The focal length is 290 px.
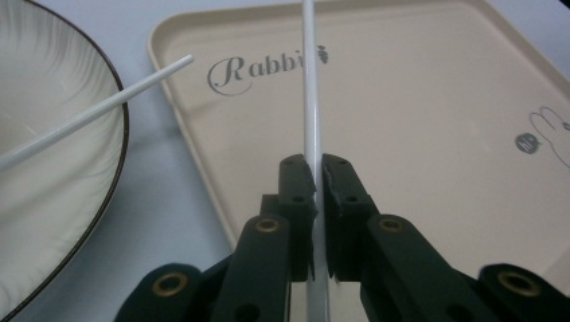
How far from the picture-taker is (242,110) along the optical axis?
18.5 cm

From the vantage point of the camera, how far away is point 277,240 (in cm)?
6.5

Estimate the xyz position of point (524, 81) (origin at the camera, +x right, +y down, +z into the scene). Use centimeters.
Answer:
(24.5, -8.2, 29.6)

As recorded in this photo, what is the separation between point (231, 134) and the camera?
175 mm

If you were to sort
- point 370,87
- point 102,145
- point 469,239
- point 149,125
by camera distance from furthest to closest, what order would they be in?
point 370,87, point 469,239, point 149,125, point 102,145

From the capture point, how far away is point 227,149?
0.17m

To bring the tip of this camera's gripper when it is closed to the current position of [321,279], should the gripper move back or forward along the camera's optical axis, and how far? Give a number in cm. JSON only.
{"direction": "back", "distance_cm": 2.7}

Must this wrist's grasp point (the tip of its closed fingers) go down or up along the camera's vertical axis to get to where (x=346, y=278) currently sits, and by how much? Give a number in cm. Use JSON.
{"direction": "down", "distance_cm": 2.5}

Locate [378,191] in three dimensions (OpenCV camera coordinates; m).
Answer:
(0.059, 0.019, 0.184)

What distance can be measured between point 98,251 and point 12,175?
0.168 ft

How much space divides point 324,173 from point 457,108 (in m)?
0.21

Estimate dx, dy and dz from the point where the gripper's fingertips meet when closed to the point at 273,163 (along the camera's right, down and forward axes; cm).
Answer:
(-1.6, -0.6, 6.0)

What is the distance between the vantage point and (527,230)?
20.3 centimetres

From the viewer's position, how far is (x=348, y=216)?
0.07 meters

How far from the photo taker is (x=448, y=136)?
0.23 metres

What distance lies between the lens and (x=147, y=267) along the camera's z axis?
5.23 inches

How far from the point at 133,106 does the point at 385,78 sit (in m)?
0.19

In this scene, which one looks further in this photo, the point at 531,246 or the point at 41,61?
the point at 531,246

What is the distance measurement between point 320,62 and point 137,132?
0.14 meters

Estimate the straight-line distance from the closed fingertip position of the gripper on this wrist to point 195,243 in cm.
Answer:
7.0

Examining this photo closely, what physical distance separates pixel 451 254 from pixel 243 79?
0.565ft

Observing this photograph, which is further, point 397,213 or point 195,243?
point 397,213

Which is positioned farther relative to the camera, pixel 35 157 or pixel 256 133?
pixel 256 133

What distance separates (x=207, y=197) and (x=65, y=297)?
0.234 ft

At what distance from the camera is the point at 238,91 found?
0.19 meters

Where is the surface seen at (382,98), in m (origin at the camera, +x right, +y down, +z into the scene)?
(0.075, -0.048, 0.225)

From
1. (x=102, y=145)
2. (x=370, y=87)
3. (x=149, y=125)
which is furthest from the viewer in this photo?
(x=370, y=87)
